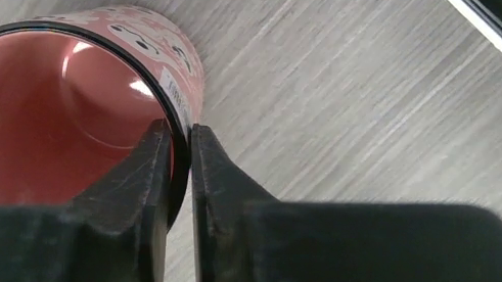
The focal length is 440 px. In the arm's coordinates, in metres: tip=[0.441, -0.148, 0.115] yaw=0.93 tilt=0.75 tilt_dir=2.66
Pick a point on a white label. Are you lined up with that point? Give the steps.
White label: pixel (169, 83)
Where the gripper would land if it went straight down: (208, 88)
Error right in the picture ≈ -0.002 m
Error up in the picture ≈ 0.019 m
Picture right, in the arm's axes = (cos(yaw), sin(yaw)) = (cos(0.93), sin(0.93)) = (0.598, 0.802)
Picture up, in the arm's axes = (-sin(yaw), cos(yaw)) = (-0.802, 0.598)
Move = error right × picture right + error up × picture up = -0.002 × (0.598, 0.802) + 0.019 × (-0.802, 0.598) = (-0.016, 0.010) m
Goal = tip + move = (0.441, -0.148) + (-0.016, 0.010) = (0.425, -0.138) m
Distance to move = √((-0.016)² + 0.010²) = 0.019 m
Lined up (within 0.02 m)? 0.019 < 0.02, so yes
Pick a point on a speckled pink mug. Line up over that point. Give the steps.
Speckled pink mug: pixel (49, 93)
Where the gripper would land if it went straight down: (208, 88)
Error right in the picture ≈ -0.065 m
Error up in the picture ≈ 0.005 m
Picture right, in the arm's axes = (cos(yaw), sin(yaw)) = (cos(0.93), sin(0.93)) = (0.598, 0.802)
Picture up, in the arm's axes = (-sin(yaw), cos(yaw)) = (-0.802, 0.598)
Move = error right × picture right + error up × picture up = -0.065 × (0.598, 0.802) + 0.005 × (-0.802, 0.598) = (-0.043, -0.049) m
Goal = tip + move = (0.441, -0.148) + (-0.043, -0.049) = (0.398, -0.197) m
Distance to move = √((-0.043)² + (-0.049)²) = 0.065 m
Lined up already (within 0.02 m)? 0.065 ≥ 0.02, so no
